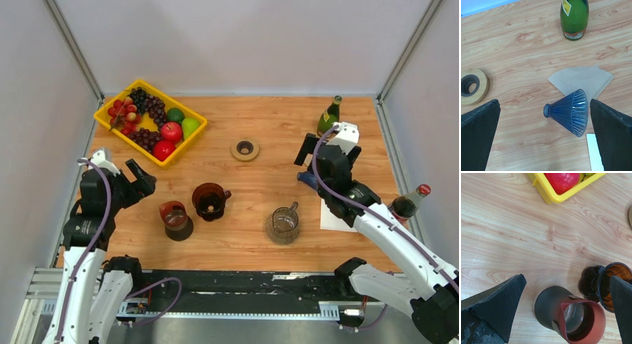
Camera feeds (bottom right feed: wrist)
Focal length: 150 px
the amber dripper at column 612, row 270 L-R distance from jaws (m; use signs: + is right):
0.105
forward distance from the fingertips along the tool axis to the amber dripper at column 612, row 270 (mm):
120
